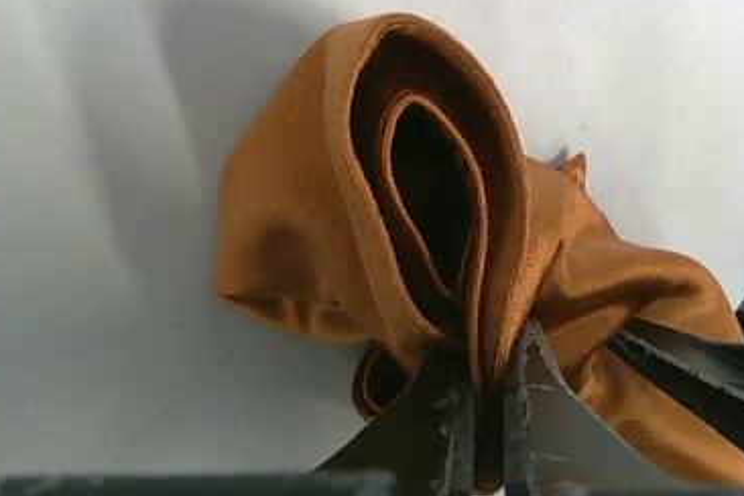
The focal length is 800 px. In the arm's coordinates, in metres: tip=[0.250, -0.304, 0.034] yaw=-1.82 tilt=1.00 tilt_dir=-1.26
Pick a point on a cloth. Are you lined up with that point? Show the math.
Cloth: pixel (387, 216)
Going straight down, the gripper lands at: (393, 290)
Offset right in the picture ≈ -0.023 m
Offset up in the picture ≈ 0.030 m
Picture right, in the arm's axes = (cos(yaw), sin(yaw)) = (cos(-1.82), sin(-1.82)) = (-0.247, -0.969)
Picture up, in the arm's axes = (-sin(yaw), cos(yaw)) = (0.969, -0.247)
Move = offset right × picture right + offset up × picture up = -0.023 × (-0.247, -0.969) + 0.030 × (0.969, -0.247) = (0.035, 0.015) m
Target = tip + move = (0.250, -0.304) + (0.035, 0.015) = (0.285, -0.289) m
Distance to move = √(0.035² + 0.015²) = 0.038 m
Lined up (within 0.02 m)? 0.038 ≥ 0.02, so no
